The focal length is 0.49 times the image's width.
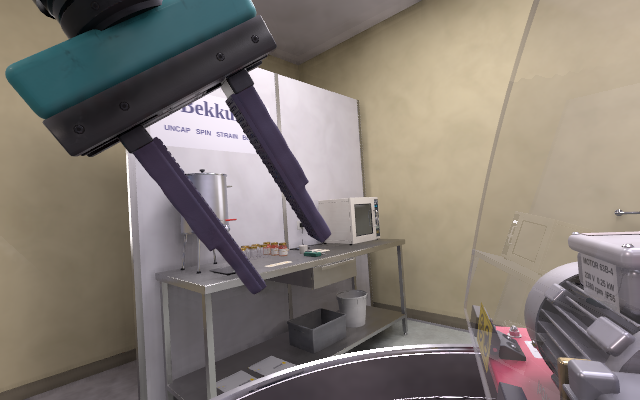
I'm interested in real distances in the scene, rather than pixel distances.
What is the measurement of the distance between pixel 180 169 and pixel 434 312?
3.532 metres

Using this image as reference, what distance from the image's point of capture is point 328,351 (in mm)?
2343

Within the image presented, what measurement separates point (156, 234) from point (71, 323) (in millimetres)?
1280

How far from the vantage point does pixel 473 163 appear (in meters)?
2.980

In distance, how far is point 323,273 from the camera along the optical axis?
2.225 meters

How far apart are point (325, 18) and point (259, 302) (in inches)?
117.90

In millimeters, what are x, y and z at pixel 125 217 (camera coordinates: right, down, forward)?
(-1752, 158, 2891)

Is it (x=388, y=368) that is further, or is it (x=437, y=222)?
(x=437, y=222)

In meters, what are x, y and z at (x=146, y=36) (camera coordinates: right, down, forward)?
(-0.091, -0.086, 0.168)

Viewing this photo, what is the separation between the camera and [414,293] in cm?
343.0

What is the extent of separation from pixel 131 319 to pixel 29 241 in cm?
101.6

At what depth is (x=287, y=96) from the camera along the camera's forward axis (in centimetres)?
301.2

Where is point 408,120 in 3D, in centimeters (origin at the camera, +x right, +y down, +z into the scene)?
(94.4, -84.8, 342.2)

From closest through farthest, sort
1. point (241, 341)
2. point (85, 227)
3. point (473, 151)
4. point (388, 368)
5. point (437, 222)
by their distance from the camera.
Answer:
point (388, 368)
point (241, 341)
point (85, 227)
point (473, 151)
point (437, 222)

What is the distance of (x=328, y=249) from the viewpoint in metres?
2.668

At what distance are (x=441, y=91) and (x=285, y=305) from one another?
252.7 centimetres

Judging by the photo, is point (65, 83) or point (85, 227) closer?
point (65, 83)

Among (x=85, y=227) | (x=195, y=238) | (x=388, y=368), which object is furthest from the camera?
(x=85, y=227)

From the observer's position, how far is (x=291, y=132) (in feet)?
9.906

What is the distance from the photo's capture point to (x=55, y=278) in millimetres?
2515

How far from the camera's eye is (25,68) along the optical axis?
150mm

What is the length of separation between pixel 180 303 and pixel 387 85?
2967 millimetres

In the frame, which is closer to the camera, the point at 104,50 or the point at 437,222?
the point at 104,50
